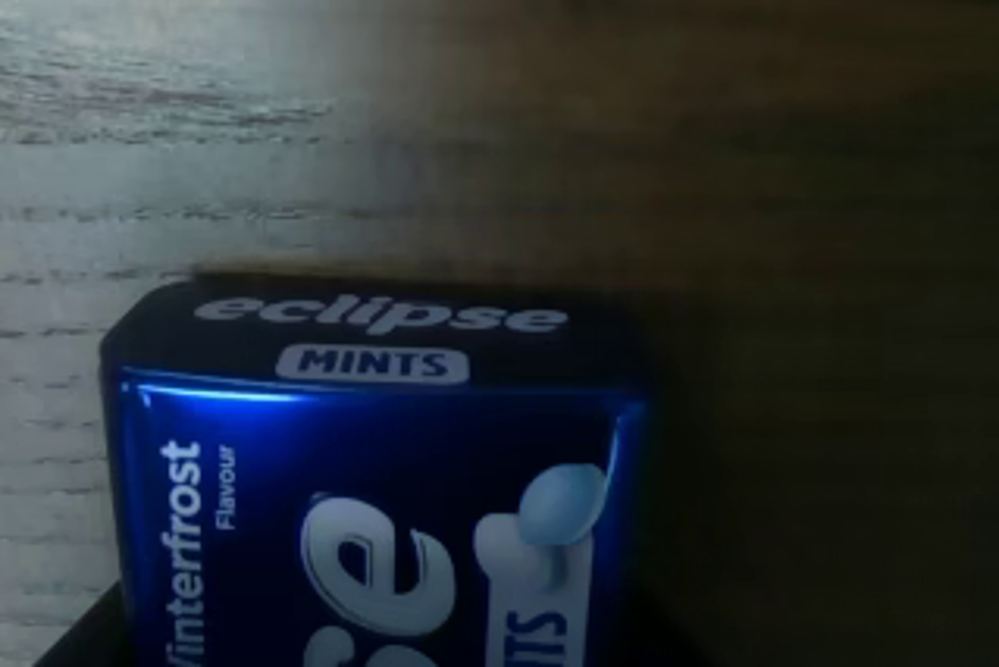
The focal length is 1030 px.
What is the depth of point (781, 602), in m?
0.098
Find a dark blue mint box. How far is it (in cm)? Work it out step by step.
Location: (374, 433)
Opposite edges: (123, 549), (624, 549)
Apparent size = 624 - 123 = 501 px
Real size ≈ 3.5 cm
Distance from the camera = focal length × real size / apparent size = 1030 × 3.5 / 501 = 7.2 cm
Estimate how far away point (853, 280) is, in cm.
9.0
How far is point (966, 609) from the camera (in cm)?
9.8
